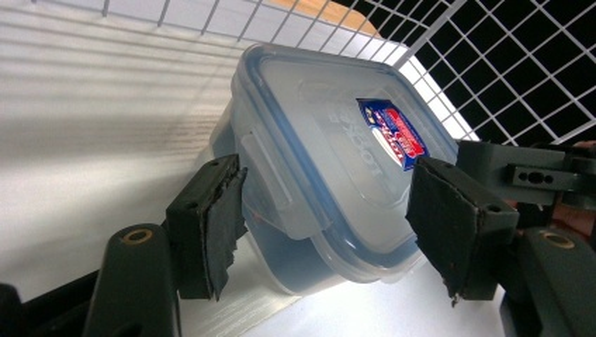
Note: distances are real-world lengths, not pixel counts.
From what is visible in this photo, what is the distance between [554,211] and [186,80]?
203mm

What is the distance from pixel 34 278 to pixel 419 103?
173 mm

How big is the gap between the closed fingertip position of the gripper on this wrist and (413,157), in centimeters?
5.0

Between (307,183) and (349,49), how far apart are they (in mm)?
283

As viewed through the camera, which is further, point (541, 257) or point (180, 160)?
point (180, 160)

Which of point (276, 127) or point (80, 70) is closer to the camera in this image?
point (276, 127)

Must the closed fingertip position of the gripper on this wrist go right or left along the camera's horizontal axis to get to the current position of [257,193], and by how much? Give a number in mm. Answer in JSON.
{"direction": "left", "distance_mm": 22}

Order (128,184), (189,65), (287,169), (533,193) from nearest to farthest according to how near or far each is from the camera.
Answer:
(287,169)
(128,184)
(533,193)
(189,65)

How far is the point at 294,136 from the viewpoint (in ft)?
0.292

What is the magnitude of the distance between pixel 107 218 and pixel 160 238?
2.19 inches

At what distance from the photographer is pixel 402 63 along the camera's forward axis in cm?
34.0

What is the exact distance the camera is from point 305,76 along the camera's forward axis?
108 millimetres

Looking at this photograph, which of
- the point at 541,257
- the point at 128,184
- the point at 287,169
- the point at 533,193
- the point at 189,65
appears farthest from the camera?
the point at 189,65

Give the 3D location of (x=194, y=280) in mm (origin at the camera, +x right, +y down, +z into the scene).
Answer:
(-22, 24, 66)

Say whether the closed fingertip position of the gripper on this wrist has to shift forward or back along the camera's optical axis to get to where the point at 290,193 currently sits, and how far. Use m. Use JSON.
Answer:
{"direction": "back", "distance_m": 0.028}

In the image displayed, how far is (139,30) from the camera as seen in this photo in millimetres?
154

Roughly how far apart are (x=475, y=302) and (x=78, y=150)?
9.91 inches

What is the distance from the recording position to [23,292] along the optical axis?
8.0 centimetres

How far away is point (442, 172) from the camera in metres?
0.080

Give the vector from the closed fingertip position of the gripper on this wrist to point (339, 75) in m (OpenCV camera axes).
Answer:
(0.007, -0.046, 0.011)

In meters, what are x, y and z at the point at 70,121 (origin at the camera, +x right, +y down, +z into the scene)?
(-0.083, -0.017, 0.110)

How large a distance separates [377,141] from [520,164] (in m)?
0.065

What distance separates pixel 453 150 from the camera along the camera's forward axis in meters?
0.162

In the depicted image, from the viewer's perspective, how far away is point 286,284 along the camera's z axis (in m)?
0.123

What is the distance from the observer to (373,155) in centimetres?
11.6

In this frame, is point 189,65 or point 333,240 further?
point 189,65

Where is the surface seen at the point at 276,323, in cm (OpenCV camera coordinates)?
(-0.9, 6.5, 12.7)
